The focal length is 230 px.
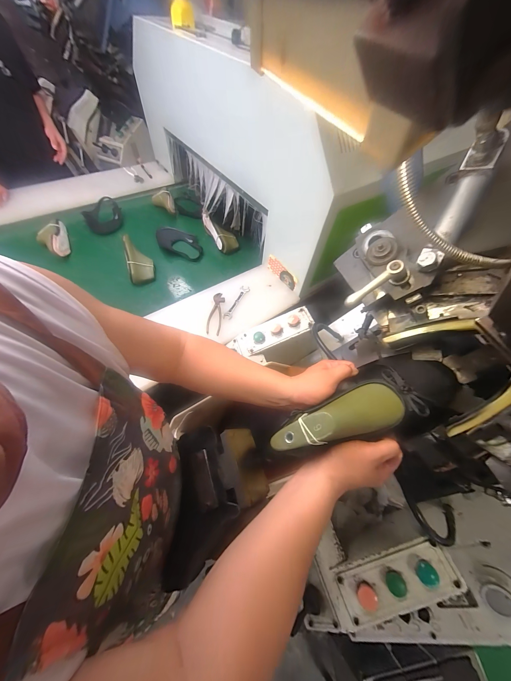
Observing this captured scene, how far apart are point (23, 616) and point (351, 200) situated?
0.873 meters

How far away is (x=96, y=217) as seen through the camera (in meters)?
1.130

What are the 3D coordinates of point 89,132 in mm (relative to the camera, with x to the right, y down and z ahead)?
(-1073, -1345, 1458)

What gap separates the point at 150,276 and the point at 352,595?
109.3 cm

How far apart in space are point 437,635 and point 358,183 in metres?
1.111

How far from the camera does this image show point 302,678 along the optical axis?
86.6cm

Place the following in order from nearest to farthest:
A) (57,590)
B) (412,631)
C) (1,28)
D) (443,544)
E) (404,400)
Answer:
(57,590), (404,400), (443,544), (412,631), (1,28)

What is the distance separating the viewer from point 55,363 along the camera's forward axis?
0.207 metres

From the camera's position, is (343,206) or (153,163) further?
(153,163)

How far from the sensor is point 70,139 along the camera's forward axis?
1.339 m

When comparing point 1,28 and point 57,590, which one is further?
point 1,28

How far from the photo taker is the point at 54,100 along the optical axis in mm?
1200

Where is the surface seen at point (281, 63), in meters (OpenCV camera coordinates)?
(0.016, -0.170, 0.139)

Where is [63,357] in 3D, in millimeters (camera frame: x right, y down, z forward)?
(-184, 16, 218)

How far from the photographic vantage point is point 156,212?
1177 millimetres

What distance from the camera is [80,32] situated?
1160 mm

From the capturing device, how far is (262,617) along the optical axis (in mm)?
217

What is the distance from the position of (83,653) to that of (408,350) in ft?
1.461

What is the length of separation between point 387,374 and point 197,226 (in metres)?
1.129

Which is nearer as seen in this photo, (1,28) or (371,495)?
(371,495)

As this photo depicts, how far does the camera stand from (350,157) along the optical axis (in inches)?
21.74

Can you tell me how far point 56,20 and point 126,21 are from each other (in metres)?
0.337

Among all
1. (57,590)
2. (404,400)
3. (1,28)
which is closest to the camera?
(57,590)
